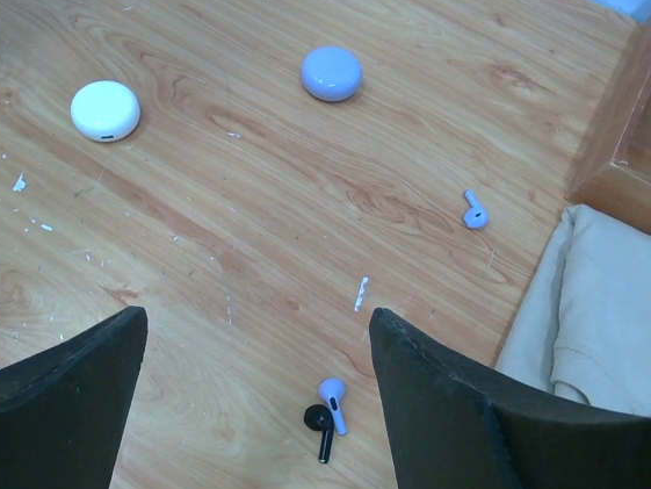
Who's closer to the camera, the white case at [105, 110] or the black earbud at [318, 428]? The black earbud.
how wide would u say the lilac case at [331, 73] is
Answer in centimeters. 4.9 centimetres.
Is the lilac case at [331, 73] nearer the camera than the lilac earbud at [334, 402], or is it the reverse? The lilac earbud.
